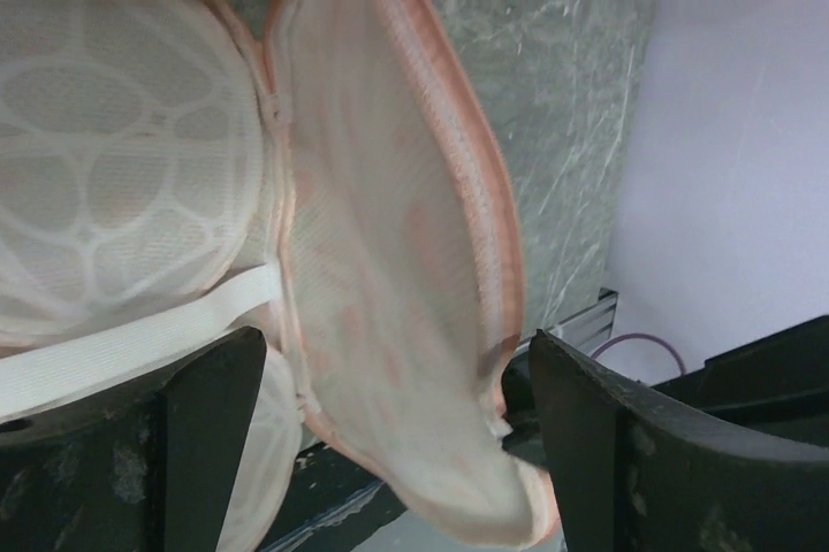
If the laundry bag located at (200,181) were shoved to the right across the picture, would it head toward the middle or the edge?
the middle
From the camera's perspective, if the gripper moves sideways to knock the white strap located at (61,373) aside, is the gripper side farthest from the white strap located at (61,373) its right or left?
right
